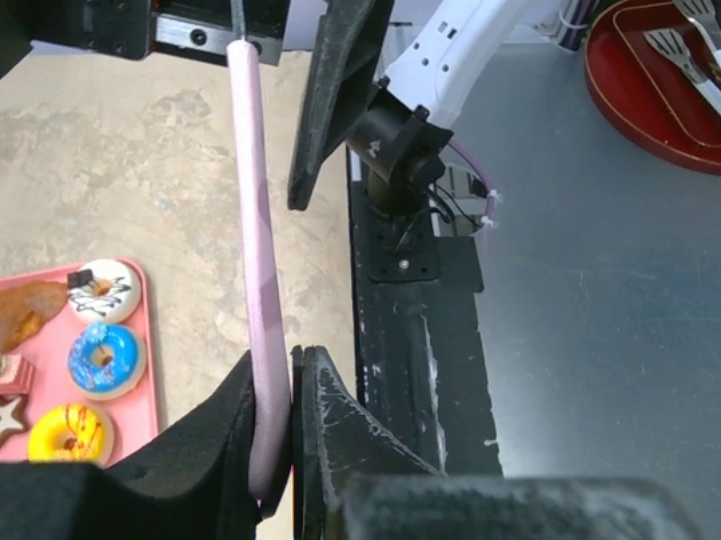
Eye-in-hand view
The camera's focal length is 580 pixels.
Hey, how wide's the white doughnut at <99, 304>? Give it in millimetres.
53 millimeters
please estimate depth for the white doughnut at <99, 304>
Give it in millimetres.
526 millimeters
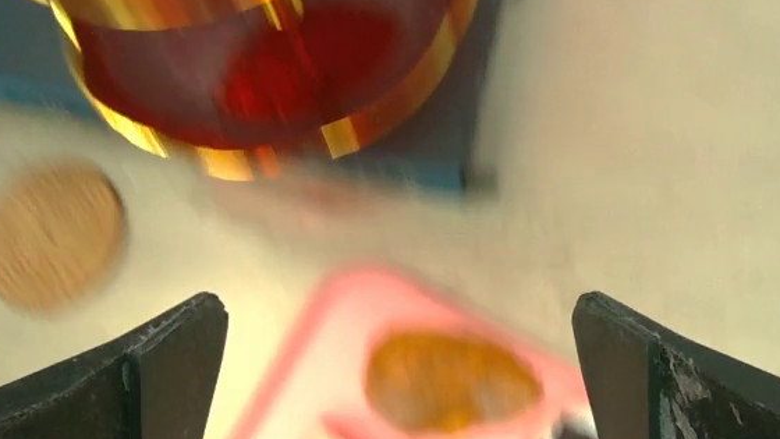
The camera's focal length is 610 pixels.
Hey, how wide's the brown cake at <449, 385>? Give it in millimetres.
54 millimeters
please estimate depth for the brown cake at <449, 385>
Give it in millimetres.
337 millimeters
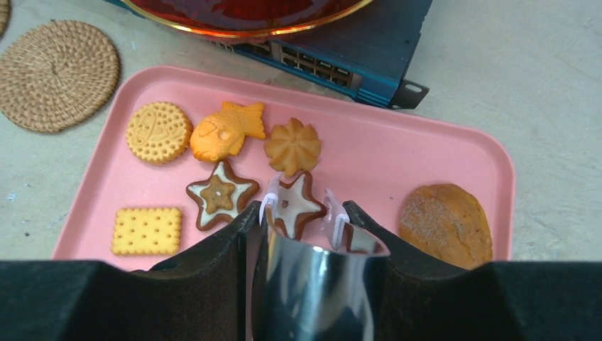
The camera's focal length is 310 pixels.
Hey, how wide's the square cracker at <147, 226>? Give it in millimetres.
32 millimeters
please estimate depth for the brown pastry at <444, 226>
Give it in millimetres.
201 millimeters
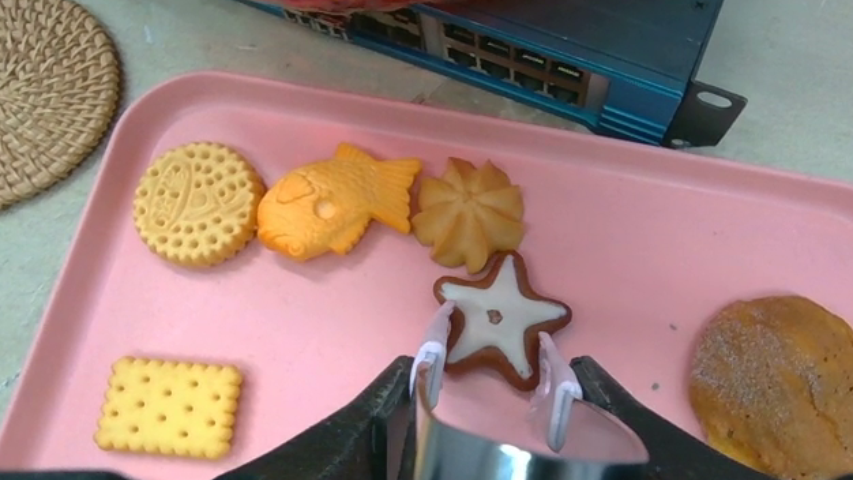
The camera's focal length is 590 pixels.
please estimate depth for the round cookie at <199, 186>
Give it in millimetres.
219 millimeters
